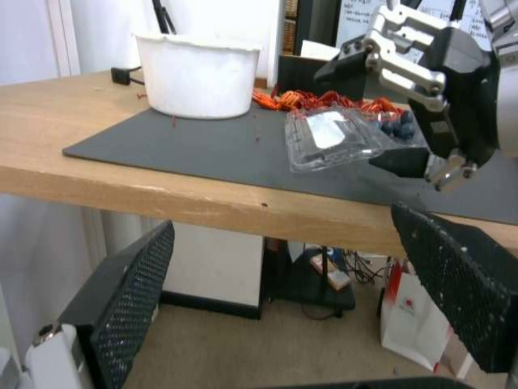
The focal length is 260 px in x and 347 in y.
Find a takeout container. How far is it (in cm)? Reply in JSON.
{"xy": [198, 77], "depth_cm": 39.6}
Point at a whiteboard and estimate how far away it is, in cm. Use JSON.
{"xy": [359, 22], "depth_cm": 221.0}
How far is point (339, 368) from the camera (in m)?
1.013
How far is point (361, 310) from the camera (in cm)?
124.1
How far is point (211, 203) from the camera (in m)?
0.234
